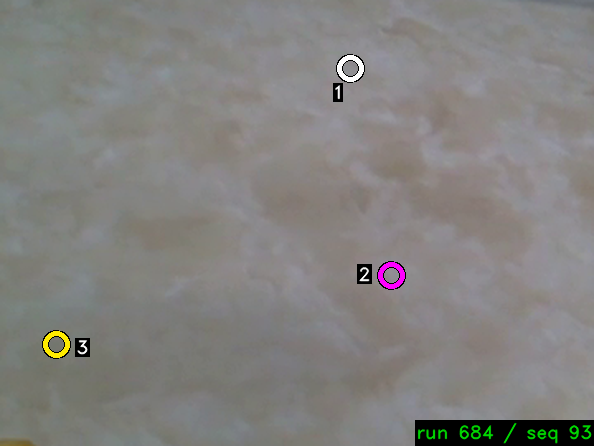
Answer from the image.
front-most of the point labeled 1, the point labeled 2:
point labeled 2
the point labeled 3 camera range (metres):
0.326
